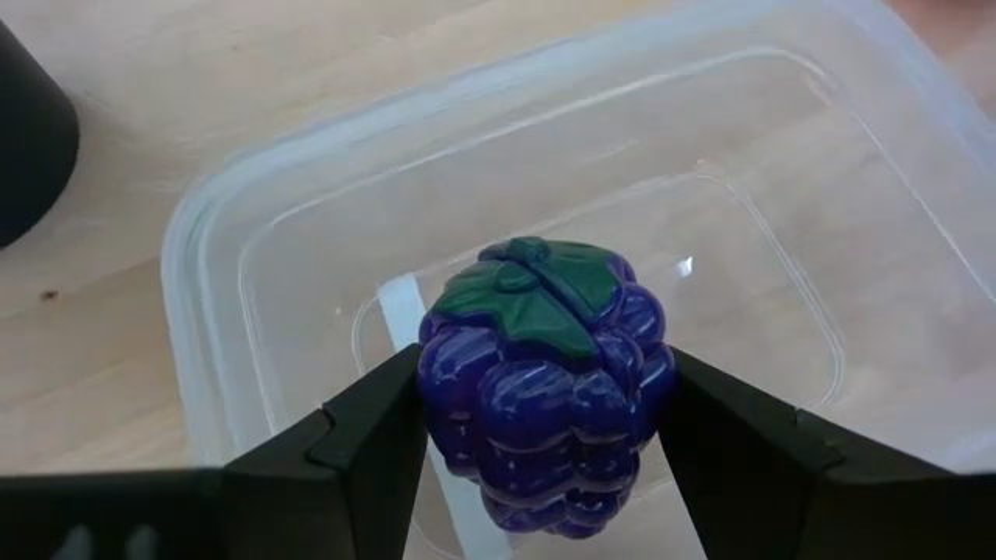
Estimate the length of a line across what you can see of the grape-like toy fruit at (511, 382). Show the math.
Physical size ≈ 4.1 cm
Endpoints: (419, 373), (664, 399)
Apparent size = √((664 − 419)² + (399 − 373)²) = 246 px
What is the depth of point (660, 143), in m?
0.169
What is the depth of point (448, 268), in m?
0.154
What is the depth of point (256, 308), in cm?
15.0
